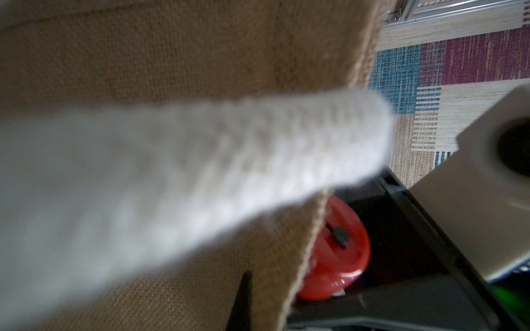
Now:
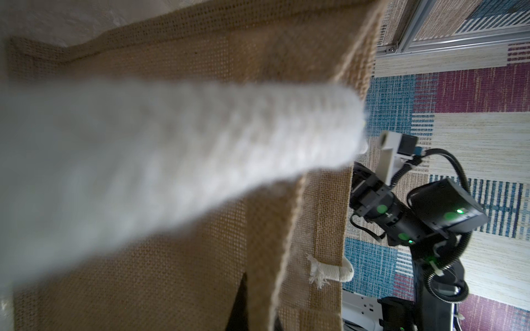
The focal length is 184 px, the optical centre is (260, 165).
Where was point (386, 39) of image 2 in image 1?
[388, 7]
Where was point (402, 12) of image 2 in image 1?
out of view
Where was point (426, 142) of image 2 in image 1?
[433, 117]
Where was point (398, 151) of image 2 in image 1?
moved
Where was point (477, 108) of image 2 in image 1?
[488, 76]
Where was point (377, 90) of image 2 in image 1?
[379, 65]
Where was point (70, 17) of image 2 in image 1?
out of view
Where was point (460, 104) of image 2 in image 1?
[469, 74]
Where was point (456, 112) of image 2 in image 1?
[465, 83]
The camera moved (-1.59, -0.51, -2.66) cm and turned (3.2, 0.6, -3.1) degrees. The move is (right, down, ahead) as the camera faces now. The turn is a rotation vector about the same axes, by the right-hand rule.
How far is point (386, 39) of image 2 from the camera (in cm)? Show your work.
Same point in image 1: (388, 7)
Lens distortion: small, but non-square pixels can throw off triangulation
Depth ~ 62.6 cm
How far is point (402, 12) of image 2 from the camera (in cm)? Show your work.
Same point in image 1: out of view, so can't triangulate
Depth ~ 50.5 cm
